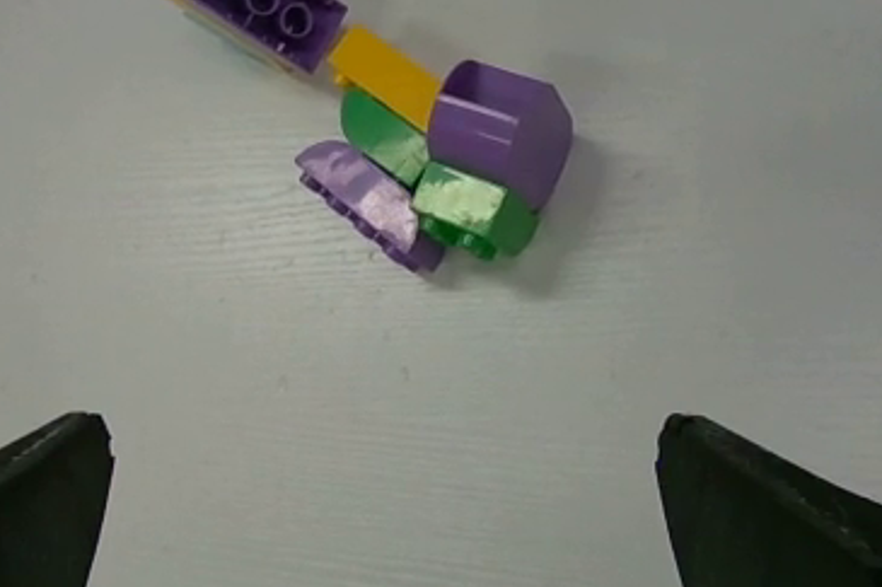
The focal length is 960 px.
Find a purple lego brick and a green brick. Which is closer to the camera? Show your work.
Purple lego brick: pixel (356, 189), depth ≈ 35.6 cm
Green brick: pixel (469, 213), depth ≈ 32.1 cm
Comparison: 32.1 < 35.6
Closer: green brick
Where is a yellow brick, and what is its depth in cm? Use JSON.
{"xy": [368, 64], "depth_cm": 36.4}
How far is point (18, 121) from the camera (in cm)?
46.8
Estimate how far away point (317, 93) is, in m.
0.408
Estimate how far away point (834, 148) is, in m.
0.327
